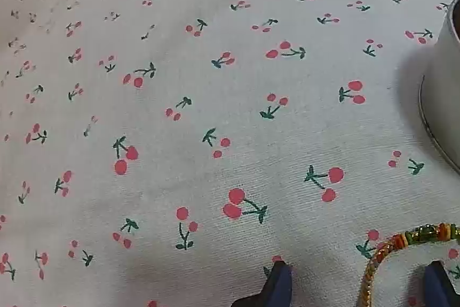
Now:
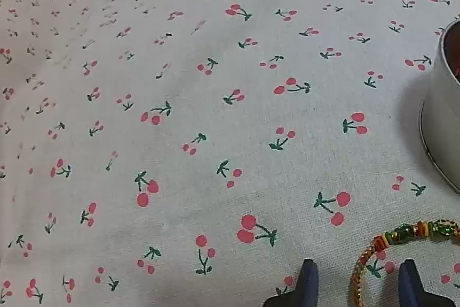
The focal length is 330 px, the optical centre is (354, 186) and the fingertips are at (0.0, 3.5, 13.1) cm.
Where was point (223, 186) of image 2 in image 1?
[209, 156]
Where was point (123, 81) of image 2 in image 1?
[106, 42]
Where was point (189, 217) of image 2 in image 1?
[171, 188]
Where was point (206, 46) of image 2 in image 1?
[196, 8]
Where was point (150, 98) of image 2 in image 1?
[134, 60]
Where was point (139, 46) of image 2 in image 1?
[126, 7]
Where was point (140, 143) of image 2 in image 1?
[121, 107]
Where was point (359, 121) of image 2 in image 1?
[356, 89]
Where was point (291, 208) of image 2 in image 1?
[281, 182]
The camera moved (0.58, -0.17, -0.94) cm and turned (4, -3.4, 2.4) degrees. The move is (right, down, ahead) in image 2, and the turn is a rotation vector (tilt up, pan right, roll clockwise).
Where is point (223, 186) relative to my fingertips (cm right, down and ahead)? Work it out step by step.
Match in image 1: (209, 156)
Lens distortion: too large to triangulate
Depth ≈ 14.3 cm
Right of the camera ≈ -6.0 cm
Down from the camera ≈ 0.0 cm
From the fingertips = (right, down, depth) - fingertips = (-6.0, 0.0, 14.3) - (0.0, 3.5, 13.1) = (-6.0, -3.5, 1.2) cm
Would the fingertips close on that exact spot? no
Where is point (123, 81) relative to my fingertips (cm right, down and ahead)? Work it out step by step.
Match in image 1: (106, 42)
Lens distortion: too large to triangulate
Depth ≈ 16.9 cm
Right of the camera ≈ -15.2 cm
Down from the camera ≈ -6.9 cm
From the fingertips = (right, down, depth) - fingertips = (-15.2, -6.9, 16.9) - (0.0, 3.5, 13.1) = (-15.2, -10.4, 3.8) cm
Would the fingertips close on that exact spot? no
